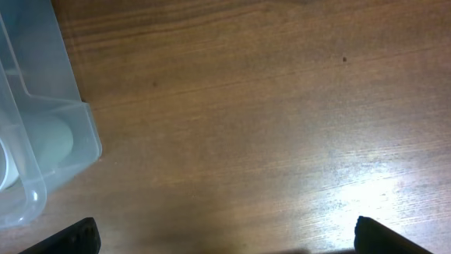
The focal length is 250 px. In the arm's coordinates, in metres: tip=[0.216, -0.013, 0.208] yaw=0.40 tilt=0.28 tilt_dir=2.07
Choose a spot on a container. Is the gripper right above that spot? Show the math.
Container: pixel (49, 135)
Going straight down, the gripper lands at: (227, 142)
Offset right in the picture ≈ -0.190 m
Offset up in the picture ≈ 0.013 m
Picture right, in the arm's axes = (cos(yaw), sin(yaw)) = (cos(0.40), sin(0.40)) = (0.921, 0.389)
Picture up, in the arm's axes = (-sin(yaw), cos(yaw)) = (-0.389, 0.921)
Move = offset right · picture right + offset up · picture up = -0.190 · (0.921, 0.389) + 0.013 · (-0.389, 0.921) = (-0.180, -0.062) m
New position = tip + move = (0.216, -0.013) + (-0.180, -0.062) = (0.036, -0.075) m
Distance to move = √((-0.180)² + (-0.062)²) = 0.190 m
Lined up (within 0.02 m)? 0.190 ≥ 0.02, so no
